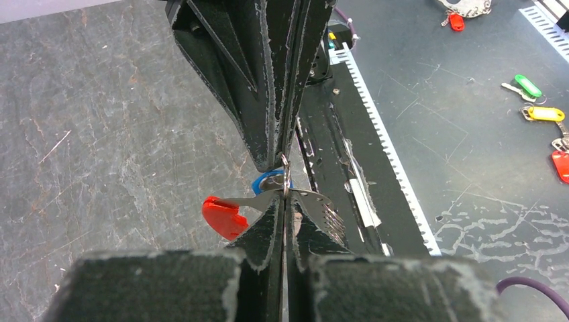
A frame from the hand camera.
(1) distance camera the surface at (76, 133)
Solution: approximately 47.9 cm
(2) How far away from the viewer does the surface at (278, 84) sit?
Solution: approximately 11.4 cm
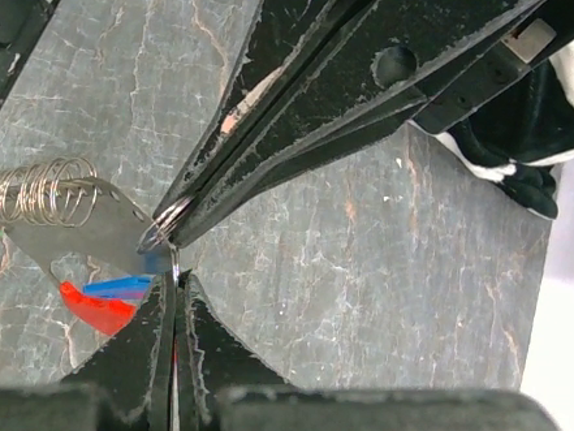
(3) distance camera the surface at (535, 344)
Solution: approximately 79.6 cm
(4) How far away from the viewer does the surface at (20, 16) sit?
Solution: approximately 36.5 cm
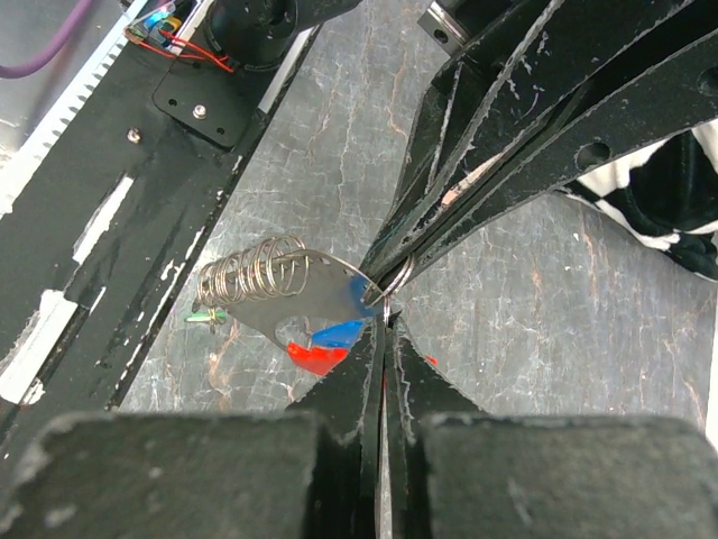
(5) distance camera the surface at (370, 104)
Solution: approximately 48.0 cm
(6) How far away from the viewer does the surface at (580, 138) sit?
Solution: approximately 12.5 cm
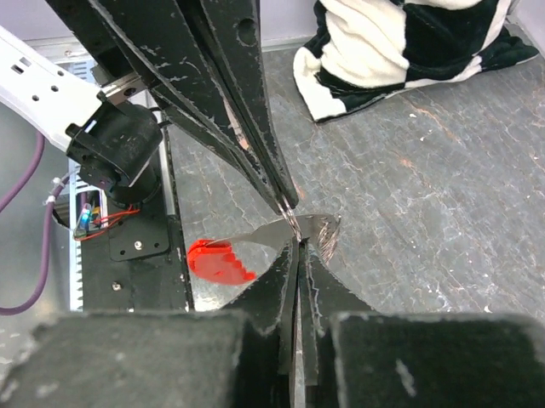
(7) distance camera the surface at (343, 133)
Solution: approximately 55.7 cm
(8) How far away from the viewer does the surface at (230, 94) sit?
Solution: approximately 13.7 cm
